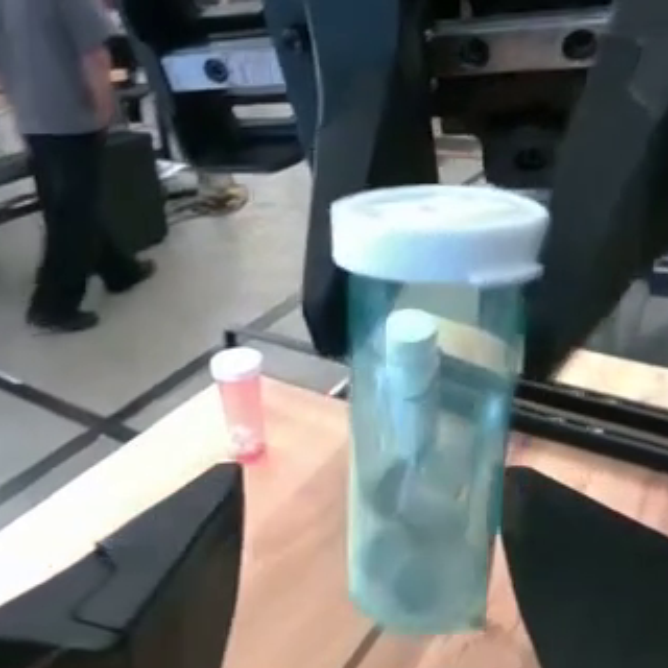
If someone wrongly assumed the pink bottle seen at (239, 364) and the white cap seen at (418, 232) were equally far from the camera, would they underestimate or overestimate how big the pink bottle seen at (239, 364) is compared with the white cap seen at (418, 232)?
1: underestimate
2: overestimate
1

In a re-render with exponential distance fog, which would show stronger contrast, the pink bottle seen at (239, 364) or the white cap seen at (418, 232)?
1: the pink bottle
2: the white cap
2

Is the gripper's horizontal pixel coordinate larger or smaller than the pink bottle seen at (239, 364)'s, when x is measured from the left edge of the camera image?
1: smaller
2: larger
2

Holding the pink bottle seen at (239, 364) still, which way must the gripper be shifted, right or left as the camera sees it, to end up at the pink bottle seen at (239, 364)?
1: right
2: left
2

